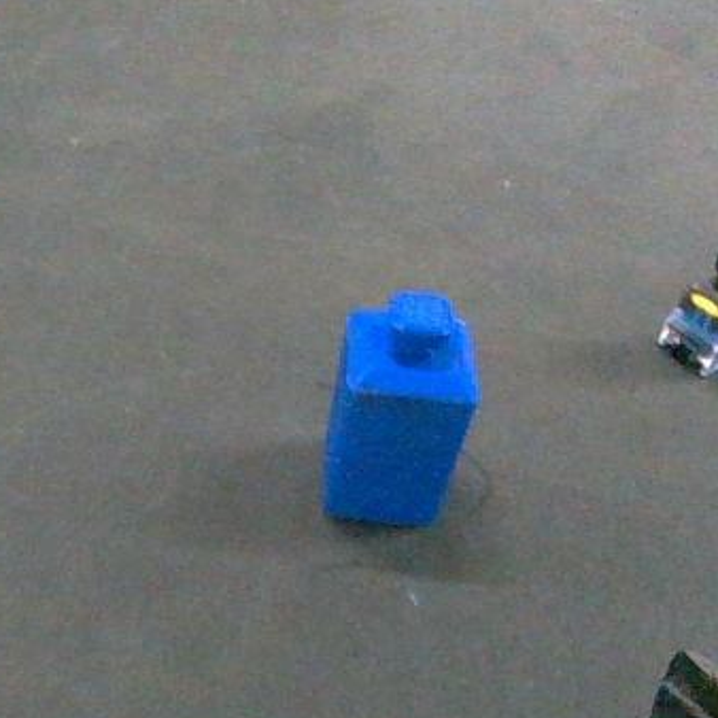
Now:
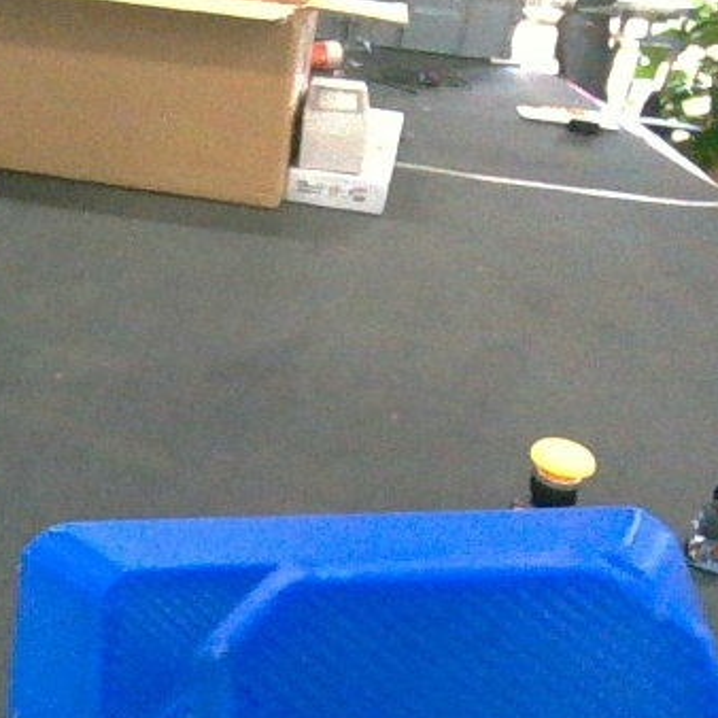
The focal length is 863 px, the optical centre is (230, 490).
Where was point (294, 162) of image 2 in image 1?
out of view
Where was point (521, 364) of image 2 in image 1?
[663, 116]
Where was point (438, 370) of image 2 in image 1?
[558, 126]
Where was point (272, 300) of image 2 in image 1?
[342, 43]
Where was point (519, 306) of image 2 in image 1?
[654, 45]
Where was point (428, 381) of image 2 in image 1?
[545, 139]
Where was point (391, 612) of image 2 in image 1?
moved
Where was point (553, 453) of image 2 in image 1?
out of view
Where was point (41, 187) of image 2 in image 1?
out of view
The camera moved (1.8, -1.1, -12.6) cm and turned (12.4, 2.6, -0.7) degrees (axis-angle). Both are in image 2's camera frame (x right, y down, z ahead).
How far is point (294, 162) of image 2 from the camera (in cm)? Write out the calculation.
In image 1: out of view, so can't triangulate
Estimated depth ≈ 120.9 cm
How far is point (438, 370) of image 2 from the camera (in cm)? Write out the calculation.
In image 1: (558, 126)
Lens distortion: small
Without the rotation = (558, 126) rotated by (-12.4, -2.6, 0.7) degrees = (498, 338)
Disparity in x = 498 - 438 = 60 px
Pixels from centre = 498 - 230 = 268 px
Depth = (focal length × move right - pixels from centre × move ahead) / disparity = (863 × 1.8 - 268 × (-12.6)) / 60 = (1553.4 - (-3376.8)) / 60 = 4930.2 / 60 = 82.2 cm
